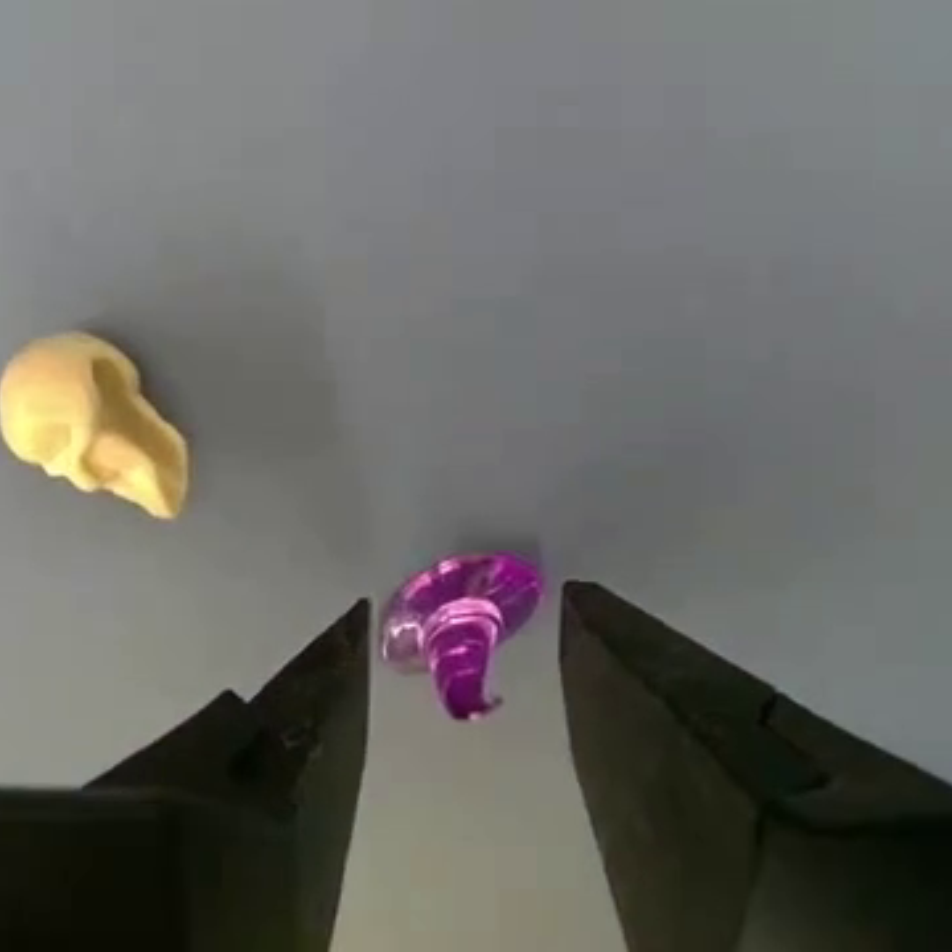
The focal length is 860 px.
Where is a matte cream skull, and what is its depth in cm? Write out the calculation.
Location: (93, 421)
Edges: (1, 373), (189, 458)
Span in the image = sqrt((189 - 1)**2 + (458 - 373)**2) = 206 px
Actual span ~ 2.3 cm
Distance = focal length * actual span / span in the image = 860 * 2.3 / 206 = 9.6 cm
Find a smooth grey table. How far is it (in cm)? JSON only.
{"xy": [715, 316], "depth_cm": 9.8}
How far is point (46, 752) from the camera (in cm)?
13.0
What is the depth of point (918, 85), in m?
0.088
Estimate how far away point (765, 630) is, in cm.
11.4
